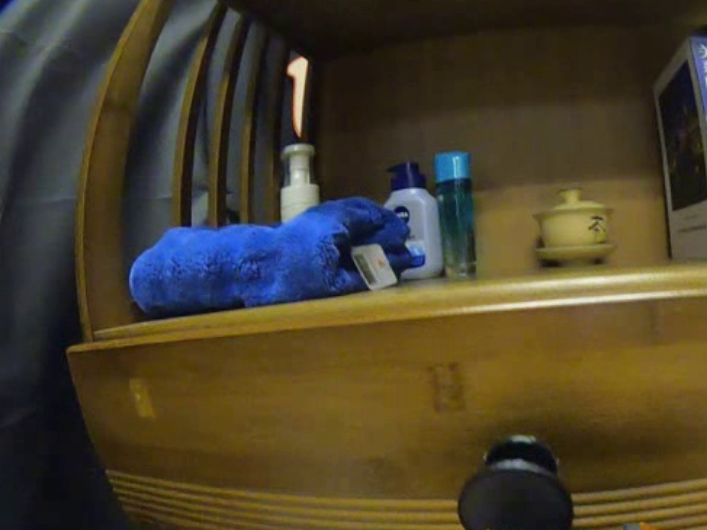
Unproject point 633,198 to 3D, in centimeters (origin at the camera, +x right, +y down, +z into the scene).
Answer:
(31.4, -10.1, 48.2)

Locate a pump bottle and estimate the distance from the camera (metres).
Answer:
[298,182], 0.541 metres

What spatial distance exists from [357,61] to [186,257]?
0.47 meters

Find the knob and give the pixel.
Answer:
[516, 494]

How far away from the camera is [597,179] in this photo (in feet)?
1.64

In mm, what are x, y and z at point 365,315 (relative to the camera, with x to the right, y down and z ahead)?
(5, 26, 213)

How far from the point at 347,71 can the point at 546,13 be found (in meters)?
0.28

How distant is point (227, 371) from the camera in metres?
0.24

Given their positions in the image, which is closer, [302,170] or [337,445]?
[337,445]

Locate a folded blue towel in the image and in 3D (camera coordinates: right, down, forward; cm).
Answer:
[257,262], at (-5.8, -0.4, 28.2)

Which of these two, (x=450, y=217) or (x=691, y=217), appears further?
(x=450, y=217)

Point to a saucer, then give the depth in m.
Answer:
(574, 256), 0.430 m

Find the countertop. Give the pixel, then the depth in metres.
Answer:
(636, 283), 0.169 metres

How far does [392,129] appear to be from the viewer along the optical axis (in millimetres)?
602

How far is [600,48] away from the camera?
505 millimetres

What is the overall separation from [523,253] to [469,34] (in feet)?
1.18

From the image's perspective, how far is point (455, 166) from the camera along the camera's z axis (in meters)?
0.47

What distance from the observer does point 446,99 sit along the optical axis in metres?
0.58

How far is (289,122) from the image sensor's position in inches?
22.55

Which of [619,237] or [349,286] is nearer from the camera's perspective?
[349,286]

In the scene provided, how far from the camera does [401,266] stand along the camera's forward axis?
1.341ft

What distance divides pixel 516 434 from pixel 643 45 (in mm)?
591
